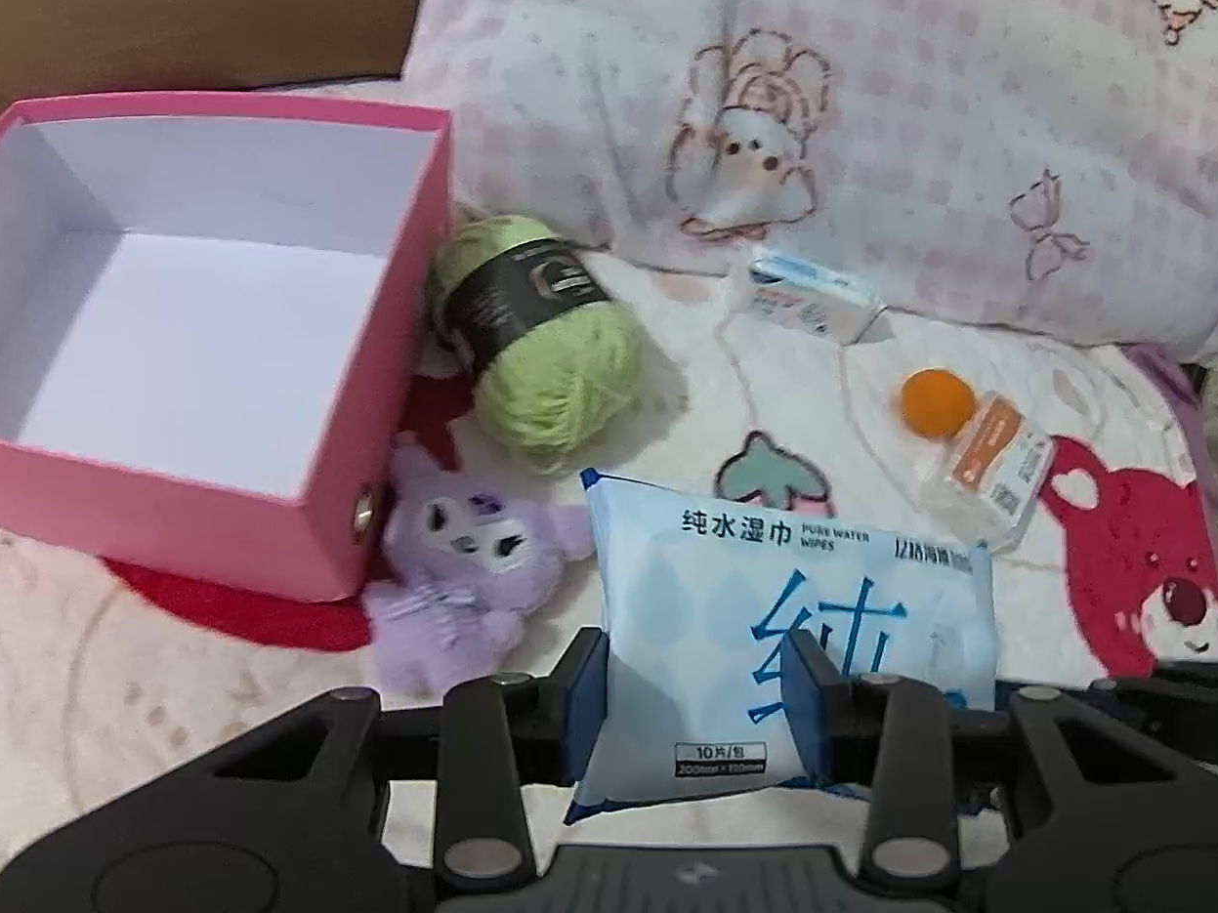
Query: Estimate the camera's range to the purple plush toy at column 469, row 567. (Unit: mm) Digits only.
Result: 283
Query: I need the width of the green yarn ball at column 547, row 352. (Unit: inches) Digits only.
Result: 2.9
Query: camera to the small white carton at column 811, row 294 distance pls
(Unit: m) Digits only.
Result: 0.405
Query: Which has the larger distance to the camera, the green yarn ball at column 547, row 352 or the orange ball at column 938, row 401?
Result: orange ball
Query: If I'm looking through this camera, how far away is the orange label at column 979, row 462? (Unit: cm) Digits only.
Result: 39.0
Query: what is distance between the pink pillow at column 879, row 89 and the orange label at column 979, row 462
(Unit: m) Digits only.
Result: 0.228
